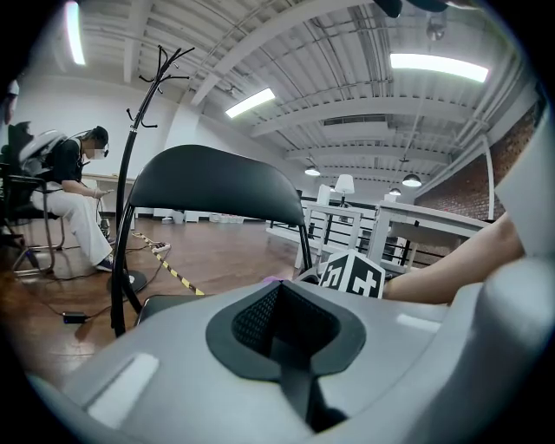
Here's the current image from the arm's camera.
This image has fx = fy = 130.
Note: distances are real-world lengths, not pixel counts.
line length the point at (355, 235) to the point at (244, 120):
3.95 metres
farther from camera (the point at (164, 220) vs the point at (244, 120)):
The point at (244, 120)
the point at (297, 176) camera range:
5.33 metres
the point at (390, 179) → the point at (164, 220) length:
7.13 metres
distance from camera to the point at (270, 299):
0.09 metres
